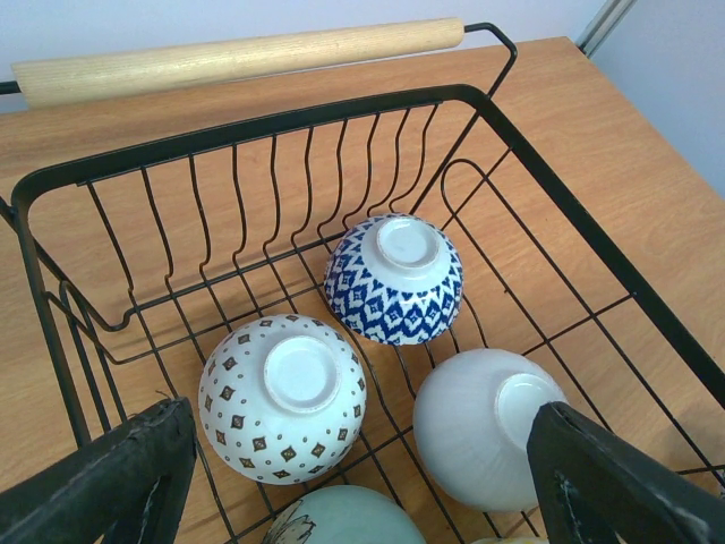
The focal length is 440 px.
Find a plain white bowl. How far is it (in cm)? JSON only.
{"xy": [479, 401], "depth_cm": 29.8}
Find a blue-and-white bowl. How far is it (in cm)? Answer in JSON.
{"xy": [393, 277], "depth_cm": 32.1}
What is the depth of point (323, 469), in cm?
26.3
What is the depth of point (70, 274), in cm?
34.2
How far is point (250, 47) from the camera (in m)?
0.229
